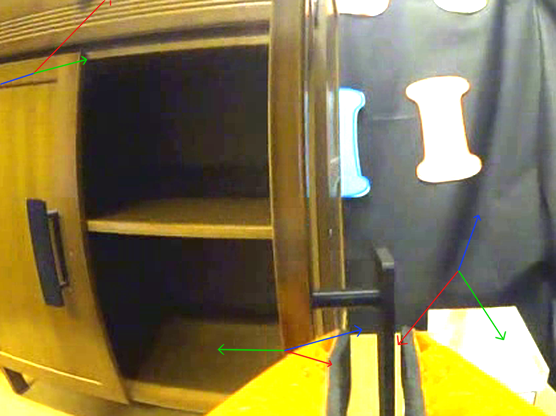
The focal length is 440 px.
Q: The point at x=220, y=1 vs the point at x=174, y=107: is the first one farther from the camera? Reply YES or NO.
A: NO
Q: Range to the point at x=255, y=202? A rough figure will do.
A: 68 cm
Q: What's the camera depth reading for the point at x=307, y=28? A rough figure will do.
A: 14 cm
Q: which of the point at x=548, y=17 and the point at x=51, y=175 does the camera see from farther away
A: the point at x=548, y=17
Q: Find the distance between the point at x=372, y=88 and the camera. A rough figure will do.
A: 108 cm
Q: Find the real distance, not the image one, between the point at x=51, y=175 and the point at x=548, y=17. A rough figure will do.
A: 127 cm
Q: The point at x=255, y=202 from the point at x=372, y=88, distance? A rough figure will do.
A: 60 cm
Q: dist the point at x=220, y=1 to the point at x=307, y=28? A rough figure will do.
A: 32 cm
